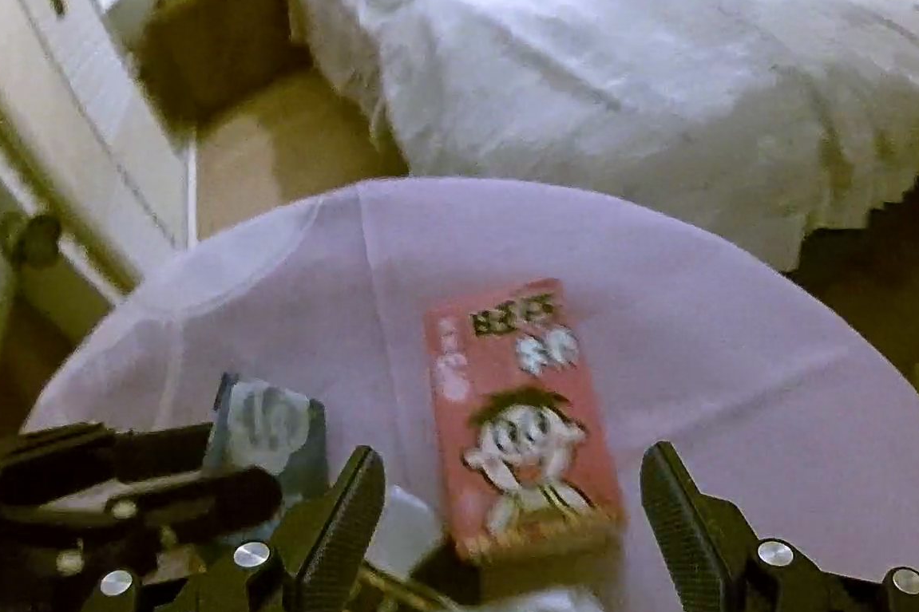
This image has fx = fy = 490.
<question>The red drink carton — how wide is it in reality?</question>
<answer>1.9 inches</answer>
<question>Of the white duvet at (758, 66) and the red drink carton, which lies nearer to the camera?</question>
<answer>the red drink carton</answer>
<question>distance from camera to the lilac cloth?</question>
<answer>6.3 inches</answer>
